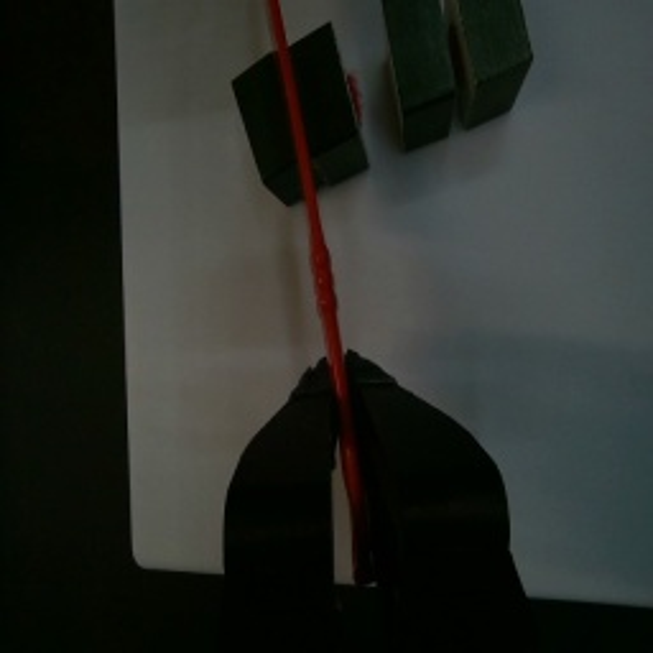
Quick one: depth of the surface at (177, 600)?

~214 millimeters

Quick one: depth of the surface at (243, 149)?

~206 millimeters

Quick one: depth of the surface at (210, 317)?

~210 millimeters

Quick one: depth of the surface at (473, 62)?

~142 millimeters

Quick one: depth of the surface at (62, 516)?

~231 millimeters

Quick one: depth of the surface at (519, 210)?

~176 millimeters

